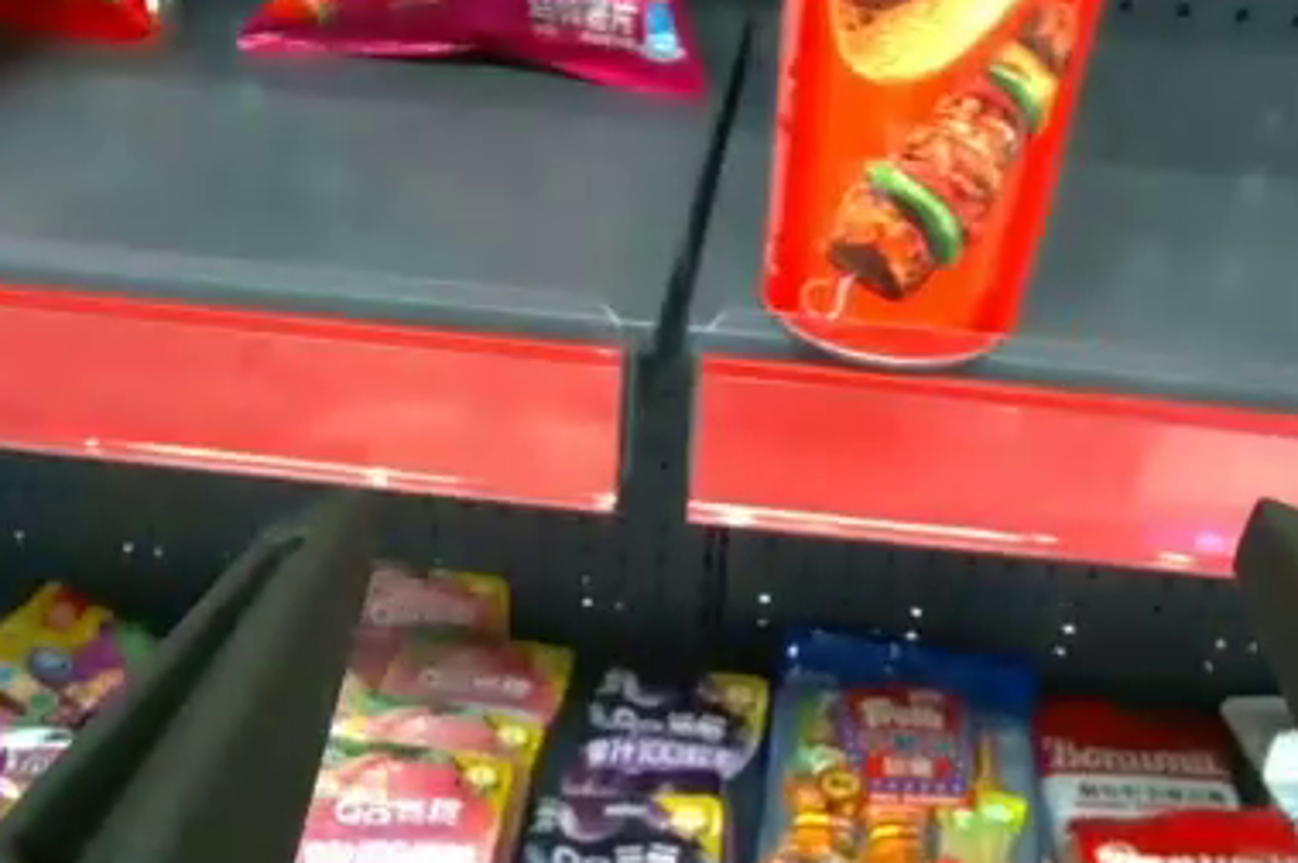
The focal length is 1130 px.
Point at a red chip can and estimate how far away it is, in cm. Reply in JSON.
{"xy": [940, 35], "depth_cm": 21.3}
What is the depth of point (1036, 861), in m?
0.602
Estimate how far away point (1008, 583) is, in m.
0.693
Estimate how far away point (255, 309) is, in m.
0.266
